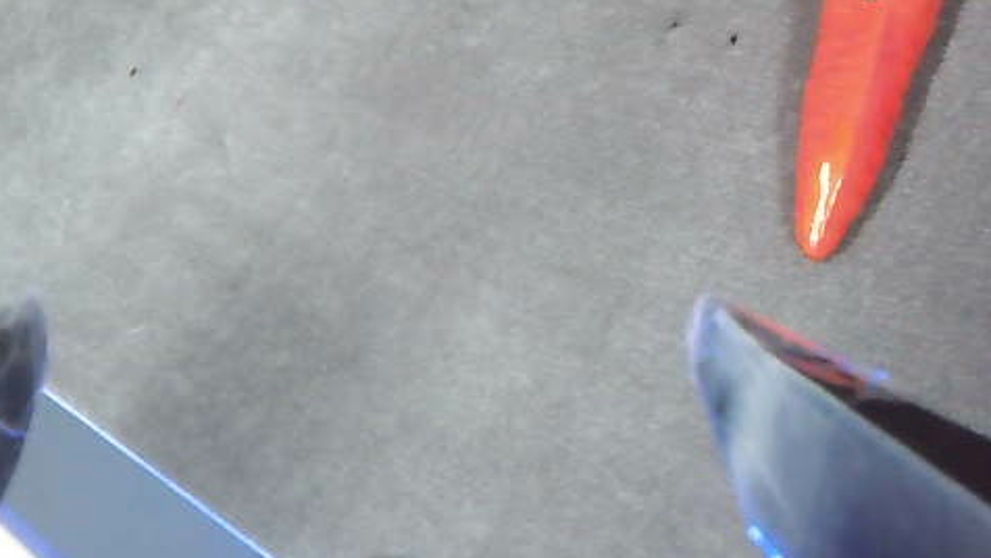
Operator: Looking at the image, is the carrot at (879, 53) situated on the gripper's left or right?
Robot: Right
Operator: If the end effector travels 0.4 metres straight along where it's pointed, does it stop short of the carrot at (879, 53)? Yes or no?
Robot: No
